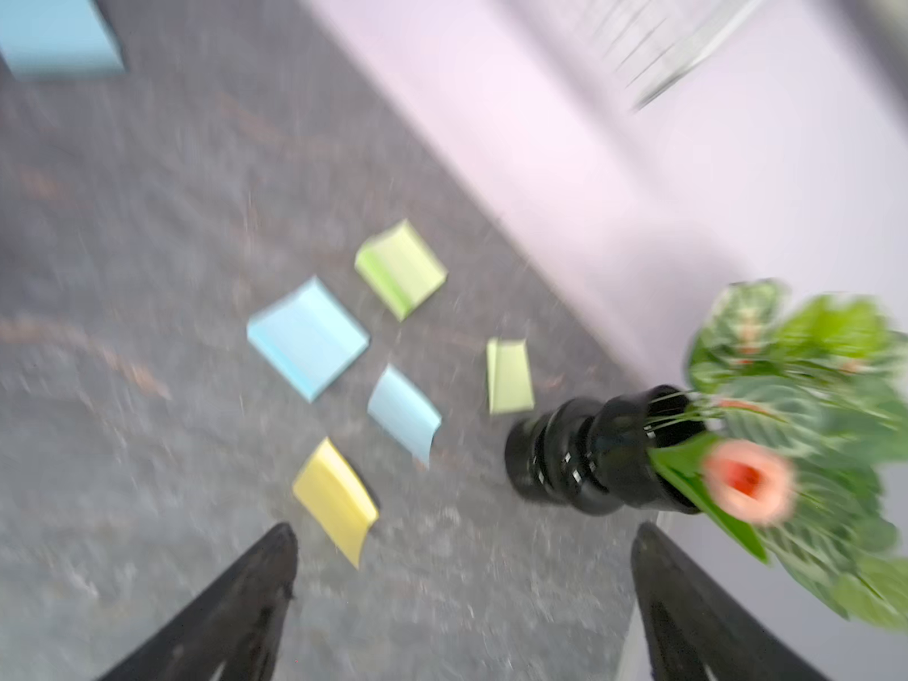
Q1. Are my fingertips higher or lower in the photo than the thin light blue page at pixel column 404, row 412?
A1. In the photo, the fingertips appear lower than the thin light blue page at pixel column 404, row 412.

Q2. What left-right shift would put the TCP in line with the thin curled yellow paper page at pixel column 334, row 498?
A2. With respect to the gripper tips, the lateral displacement of the thin curled yellow paper page at pixel column 334, row 498 is 11.1 cm left.

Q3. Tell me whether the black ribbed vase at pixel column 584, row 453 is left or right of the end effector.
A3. Measured against the claw, the black ribbed vase at pixel column 584, row 453 lies right.

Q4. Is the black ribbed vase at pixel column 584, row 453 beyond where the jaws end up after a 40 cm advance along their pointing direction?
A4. no

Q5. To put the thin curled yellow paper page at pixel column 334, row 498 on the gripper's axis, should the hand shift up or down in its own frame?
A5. For pointing at the thin curled yellow paper page at pixel column 334, row 498, the required vertical shift in the tool frame is down.

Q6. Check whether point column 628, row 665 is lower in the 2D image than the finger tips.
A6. Yes.

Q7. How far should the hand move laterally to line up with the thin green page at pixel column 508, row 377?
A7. To line the gripper up with the thin green page at pixel column 508, row 377, it needs to move 5.7 cm right.

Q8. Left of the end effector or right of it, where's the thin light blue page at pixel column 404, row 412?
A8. To center on the thin light blue page at pixel column 404, row 412, the arm must translate left.

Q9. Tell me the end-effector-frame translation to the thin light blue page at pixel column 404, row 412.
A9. Measured from the fingertips in the end effector's frame, the thin light blue page at pixel column 404, row 412 lies 5.8 cm left, 15.5 cm down and 25.1 cm forward.

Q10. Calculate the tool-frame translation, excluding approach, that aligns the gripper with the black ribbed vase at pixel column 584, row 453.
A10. To center the black ribbed vase at pixel column 584, row 453 on the tool axis, the gripper moves 11.1 cm right and 15.8 cm down.

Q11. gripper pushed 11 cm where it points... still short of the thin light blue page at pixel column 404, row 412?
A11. yes

